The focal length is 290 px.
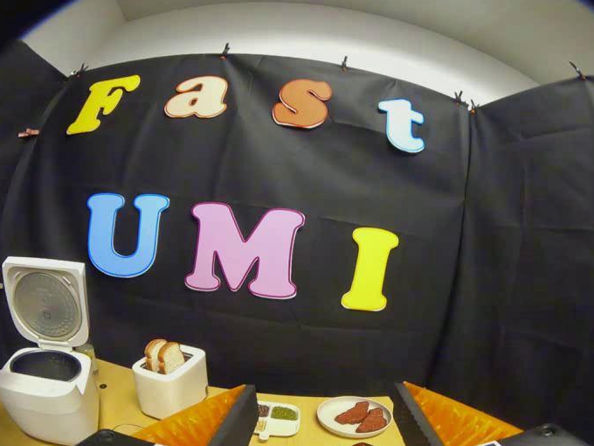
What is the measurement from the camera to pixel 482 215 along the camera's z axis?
2.870ft

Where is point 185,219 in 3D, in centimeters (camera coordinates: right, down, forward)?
(-35.7, -2.4, 84.7)

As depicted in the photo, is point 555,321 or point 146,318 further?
point 146,318

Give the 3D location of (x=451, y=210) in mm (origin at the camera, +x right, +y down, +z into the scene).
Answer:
(570, -71, 930)

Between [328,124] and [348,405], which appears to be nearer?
[348,405]

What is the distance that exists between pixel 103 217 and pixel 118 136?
342 mm

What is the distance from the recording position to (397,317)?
84.9 cm

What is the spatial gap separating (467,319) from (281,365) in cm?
67.7

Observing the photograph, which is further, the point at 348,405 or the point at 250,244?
the point at 250,244

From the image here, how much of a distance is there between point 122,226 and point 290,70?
2.901 feet

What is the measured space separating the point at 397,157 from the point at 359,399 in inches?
35.45

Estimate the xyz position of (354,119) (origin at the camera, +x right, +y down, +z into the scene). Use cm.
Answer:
(19.6, -43.6, 94.4)

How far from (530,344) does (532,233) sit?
394 millimetres

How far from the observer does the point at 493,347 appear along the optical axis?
2.115 feet

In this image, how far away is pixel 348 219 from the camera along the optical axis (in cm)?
88.2

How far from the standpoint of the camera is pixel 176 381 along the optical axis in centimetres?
47.0

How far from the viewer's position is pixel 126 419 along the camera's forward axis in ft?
1.341

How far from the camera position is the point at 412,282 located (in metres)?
0.872

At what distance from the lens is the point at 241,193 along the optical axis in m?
0.870

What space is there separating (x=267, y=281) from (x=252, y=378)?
1.235 feet

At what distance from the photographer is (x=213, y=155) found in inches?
34.78
